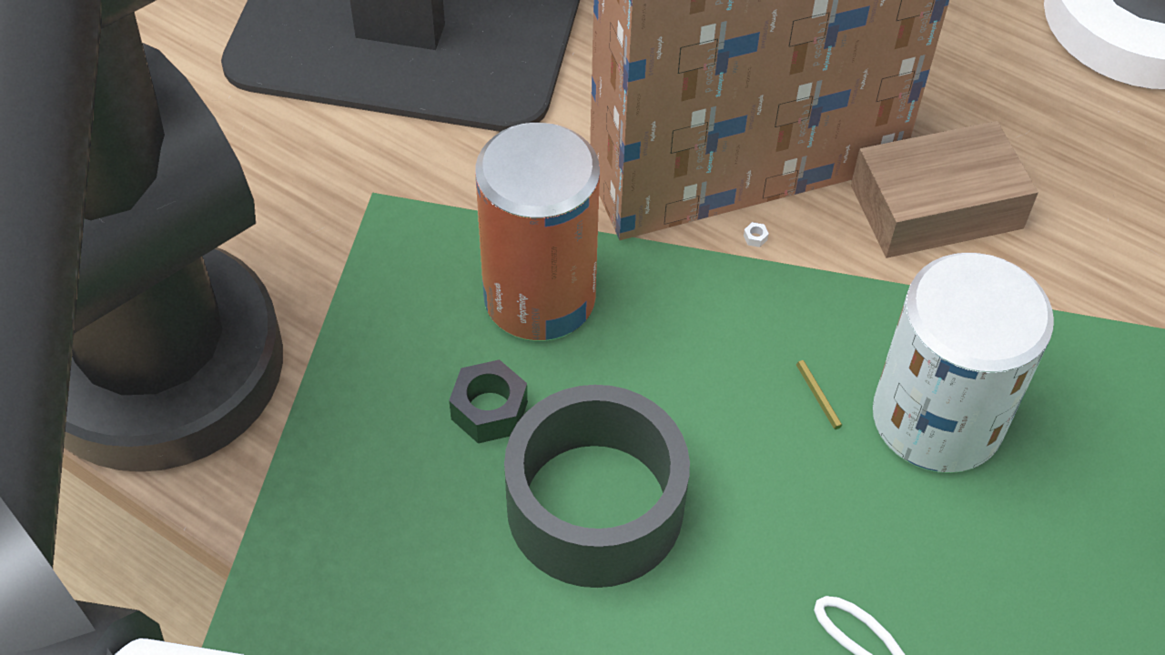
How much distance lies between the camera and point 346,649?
2.548 ft

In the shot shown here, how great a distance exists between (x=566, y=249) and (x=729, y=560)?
0.614ft

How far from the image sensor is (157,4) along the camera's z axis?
104.3cm

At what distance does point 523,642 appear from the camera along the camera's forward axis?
0.780 meters

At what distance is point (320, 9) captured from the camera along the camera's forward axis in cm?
102.8

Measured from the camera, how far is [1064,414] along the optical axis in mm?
863

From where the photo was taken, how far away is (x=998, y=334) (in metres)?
0.760

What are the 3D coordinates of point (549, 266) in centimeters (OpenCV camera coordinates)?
(-1.8, -3.3, 82.4)

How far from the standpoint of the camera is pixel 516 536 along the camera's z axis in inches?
31.64

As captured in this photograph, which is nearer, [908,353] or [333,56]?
[908,353]

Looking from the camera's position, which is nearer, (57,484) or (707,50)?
(57,484)

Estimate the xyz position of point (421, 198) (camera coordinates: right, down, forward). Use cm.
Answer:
(-10.0, -8.0, 94.8)

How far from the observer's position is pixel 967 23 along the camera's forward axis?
104.3 cm

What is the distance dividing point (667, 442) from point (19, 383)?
37.9cm

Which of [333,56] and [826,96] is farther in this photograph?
[333,56]

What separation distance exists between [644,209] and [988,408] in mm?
243

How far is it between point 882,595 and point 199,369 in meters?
0.386
